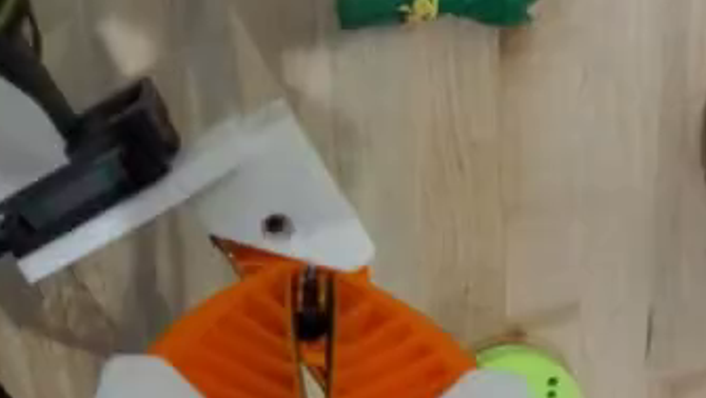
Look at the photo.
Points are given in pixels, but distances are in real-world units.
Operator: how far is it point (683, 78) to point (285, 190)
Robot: 0.300m.
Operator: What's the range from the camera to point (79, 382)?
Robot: 0.417m.
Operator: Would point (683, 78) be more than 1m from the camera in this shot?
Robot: No.
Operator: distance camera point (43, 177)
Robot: 0.198m.
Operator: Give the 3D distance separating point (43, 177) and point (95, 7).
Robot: 0.198m.
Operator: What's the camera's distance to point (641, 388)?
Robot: 0.489m.
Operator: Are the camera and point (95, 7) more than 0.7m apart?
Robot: No.
